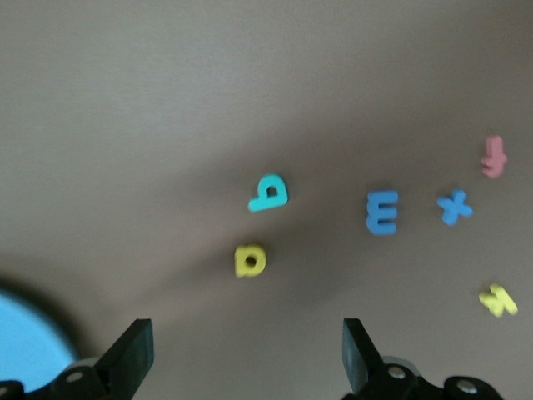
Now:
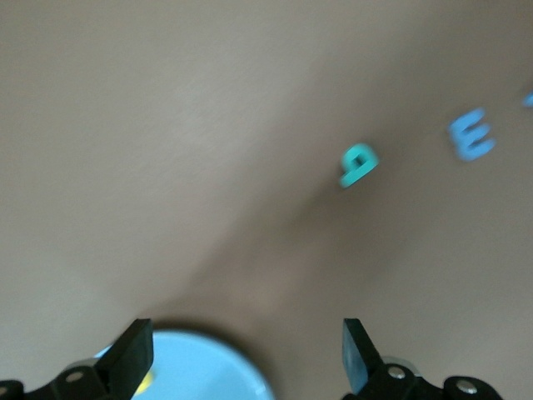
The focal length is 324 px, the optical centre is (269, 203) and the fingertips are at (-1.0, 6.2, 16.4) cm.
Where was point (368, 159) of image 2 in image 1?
[279, 194]
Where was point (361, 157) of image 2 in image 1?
[274, 188]
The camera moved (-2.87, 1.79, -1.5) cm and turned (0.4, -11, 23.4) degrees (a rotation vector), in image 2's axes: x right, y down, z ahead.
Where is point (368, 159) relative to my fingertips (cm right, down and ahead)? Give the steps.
Match in image 1: (279, 194)
Lens distortion: small
Corrected for the turn = (279, 194) rotated by (-0.4, 11, -23.4) degrees = (337, 180)
Shift in x = 337 - 368 = -31 px
Pixels from centre = 337 - 269 = 68 px
Depth = (focal length · move right - pixels from centre · move ahead) / shift = (324 · (-2.87) - 68 · (-1.5)) / (-31) = (-929.88 - (-102)) / (-31) = -827.88 / (-31) = 26.7 cm
Right of the camera = (x - centre x) · depth / focal length = (368 - 269) · 26.7 / 324 = 8.2 cm
Down from the camera = (y - centre y) · depth / focal length = (159 - 203) · 26.7 / 324 = -3.6 cm
Offset = (right, down, depth) - fingertips = (8.2, -3.6, 26.7) - (-1.0, 6.2, 16.4) = (9.2, -9.8, 10.3) cm
Is that point where the fingertips would close? no
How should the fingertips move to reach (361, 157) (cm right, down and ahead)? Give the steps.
Match in image 1: (274, 188)
Lens distortion: small
Corrected for the turn = (274, 188) rotated by (-0.4, 11, -23.4) degrees = (329, 176)
Shift in x = 329 - 361 = -32 px
Pixels from centre = 329 - 269 = 60 px
Depth = (focal length · move right - pixels from centre · move ahead) / shift = (324 · (-2.87) - 60 · (-1.5)) / (-32) = (-929.88 - (-90)) / (-32) = -839.88 / (-32) = 26.2 cm
Right of the camera = (x - centre x) · depth / focal length = (361 - 269) · 26.2 / 324 = 7.4 cm
Down from the camera = (y - centre y) · depth / focal length = (157 - 203) · 26.2 / 324 = -3.7 cm
Offset = (right, down, depth) - fingertips = (7.4, -3.7, 26.2) - (-1.0, 6.2, 16.4) = (8.4, -9.9, 9.8) cm
Is that point where the fingertips would close? no
